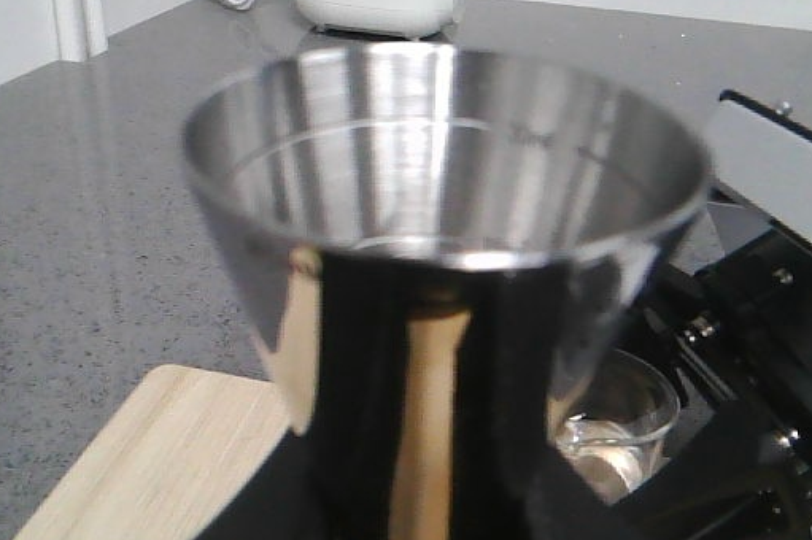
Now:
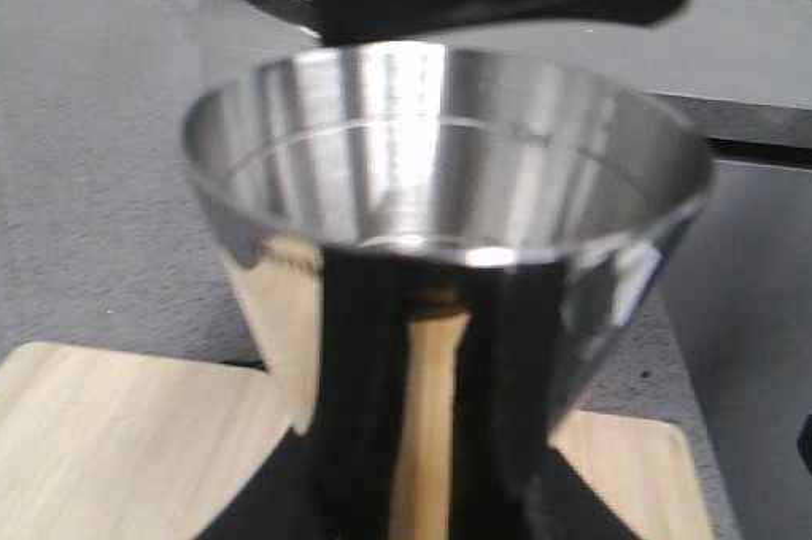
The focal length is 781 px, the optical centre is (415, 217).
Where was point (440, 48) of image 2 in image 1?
moved
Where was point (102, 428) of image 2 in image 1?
[233, 446]
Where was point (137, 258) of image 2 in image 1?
hidden
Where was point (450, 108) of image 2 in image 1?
moved
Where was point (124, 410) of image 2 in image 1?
[252, 431]
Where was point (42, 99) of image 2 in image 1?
[159, 140]
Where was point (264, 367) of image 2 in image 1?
hidden
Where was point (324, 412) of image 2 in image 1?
on the gripper
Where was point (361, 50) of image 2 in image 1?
moved
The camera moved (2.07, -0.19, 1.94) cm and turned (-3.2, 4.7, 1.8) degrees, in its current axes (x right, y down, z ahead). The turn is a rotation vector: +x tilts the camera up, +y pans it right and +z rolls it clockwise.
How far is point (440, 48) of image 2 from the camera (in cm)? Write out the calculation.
Same point in image 1: it moved, so can't triangulate
Estimated depth ≈ 9.8 cm
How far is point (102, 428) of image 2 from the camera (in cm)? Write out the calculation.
Same point in image 1: (233, 446)
Lens distortion: small
Without the rotation = (233, 446) rotated by (3.2, -4.7, -1.8) degrees = (174, 410)
Shift in x = 174 - 102 = 72 px
Pixels from centre = 174 - 415 = -241 px
Depth = (focal length * move right - pixels from centre * move ahead) / shift = (781 * 2.07 - (-241) * 1.94) / 72 = (1616.67 - (-467.54)) / 72 = 2084.21 / 72 = 28.9 cm
